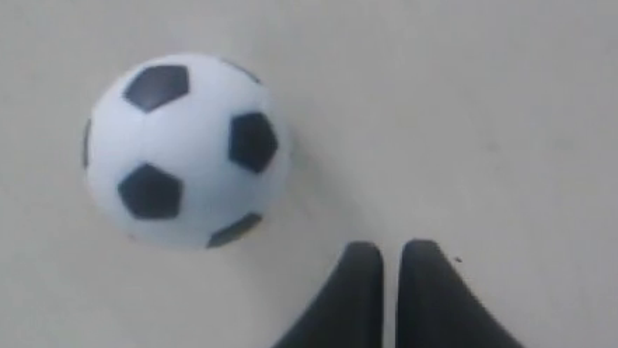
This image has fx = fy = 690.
- Left/right offset of the soccer ball with respect to the end effector? No need to be exact.
- Roughly 3 cm left for the soccer ball.
- In the tool frame, where vertically is the soccer ball compared with the gripper's line of pointing? No need to be exact.
- Jog 4 cm up.
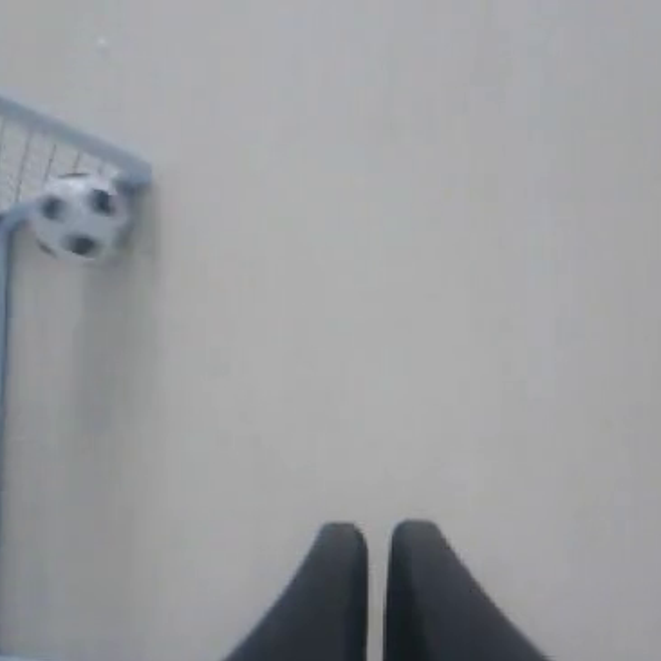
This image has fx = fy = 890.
- Left/right offset of the soccer ball with respect to the end effector? No need to be exact.
- Roughly 12 cm left for the soccer ball.
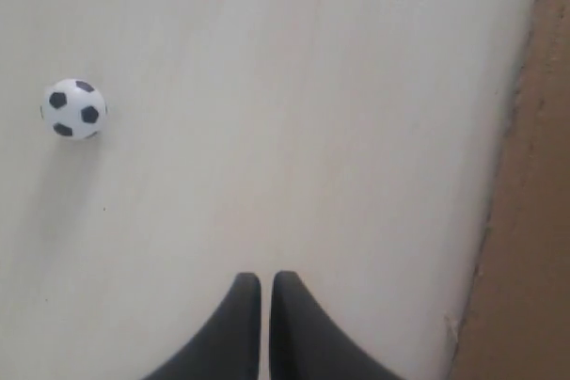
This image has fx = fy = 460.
- Left/right offset of the soccer ball with respect to the end effector? No need to be exact.
- Roughly 11 cm left for the soccer ball.
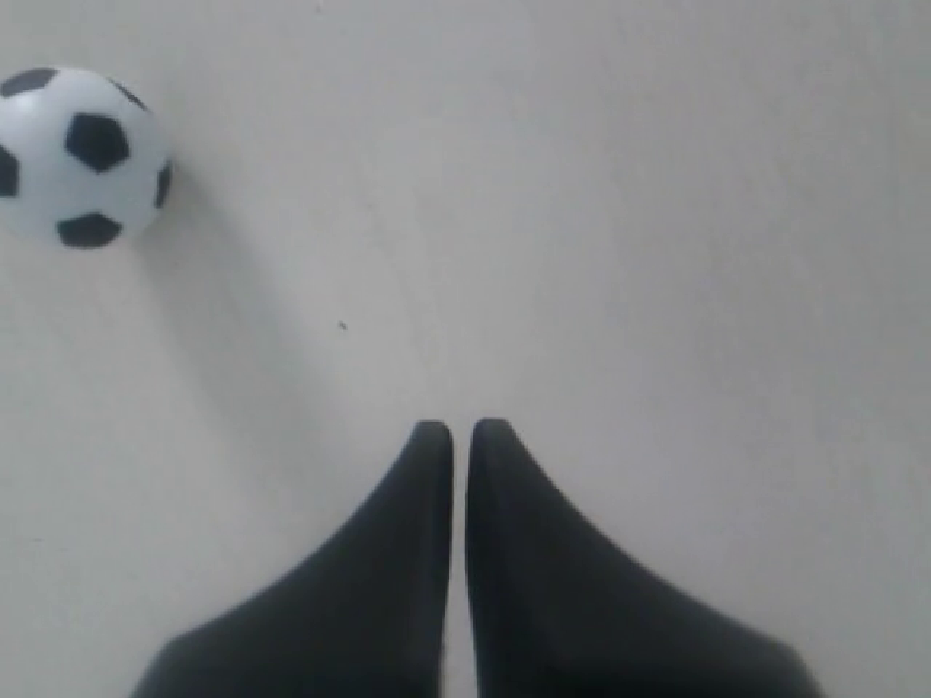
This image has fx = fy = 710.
- Left/right offset of the soccer ball with respect to the end effector? No need to be exact.
- Roughly 7 cm left for the soccer ball.
